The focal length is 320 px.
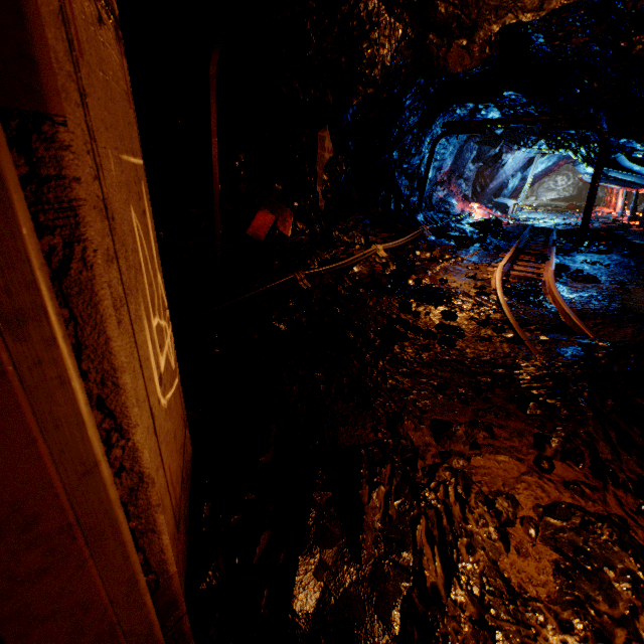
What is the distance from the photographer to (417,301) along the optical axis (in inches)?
201

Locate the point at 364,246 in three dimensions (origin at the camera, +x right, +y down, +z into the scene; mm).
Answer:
(1039, -1846, 7824)

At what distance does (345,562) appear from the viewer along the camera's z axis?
157 centimetres

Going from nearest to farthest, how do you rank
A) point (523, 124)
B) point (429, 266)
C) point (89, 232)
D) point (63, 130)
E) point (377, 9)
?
1. point (63, 130)
2. point (89, 232)
3. point (377, 9)
4. point (429, 266)
5. point (523, 124)

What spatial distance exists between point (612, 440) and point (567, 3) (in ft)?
21.4

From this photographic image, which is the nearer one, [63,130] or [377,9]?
[63,130]

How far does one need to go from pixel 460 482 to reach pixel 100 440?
2008mm

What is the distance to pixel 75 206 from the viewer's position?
0.63 meters

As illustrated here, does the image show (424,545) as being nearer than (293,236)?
Yes

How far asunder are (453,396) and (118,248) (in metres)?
2.70

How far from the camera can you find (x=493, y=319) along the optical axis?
4555 millimetres

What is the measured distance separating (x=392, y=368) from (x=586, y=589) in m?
1.95

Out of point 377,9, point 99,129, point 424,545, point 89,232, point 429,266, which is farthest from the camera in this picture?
point 429,266

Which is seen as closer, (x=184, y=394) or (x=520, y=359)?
(x=184, y=394)

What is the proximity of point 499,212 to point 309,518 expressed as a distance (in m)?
21.7

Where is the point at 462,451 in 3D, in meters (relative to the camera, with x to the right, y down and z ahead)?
(0.98, 0.90, 2.25)

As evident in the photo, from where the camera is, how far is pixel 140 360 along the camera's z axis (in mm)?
1136

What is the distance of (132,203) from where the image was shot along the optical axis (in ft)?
4.14

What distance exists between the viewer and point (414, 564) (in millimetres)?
1574

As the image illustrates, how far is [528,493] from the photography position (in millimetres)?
1982

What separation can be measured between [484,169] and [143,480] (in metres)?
22.6

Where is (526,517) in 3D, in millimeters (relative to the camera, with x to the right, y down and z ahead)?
(1163, 1112, 1829)

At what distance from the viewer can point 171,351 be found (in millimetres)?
1866
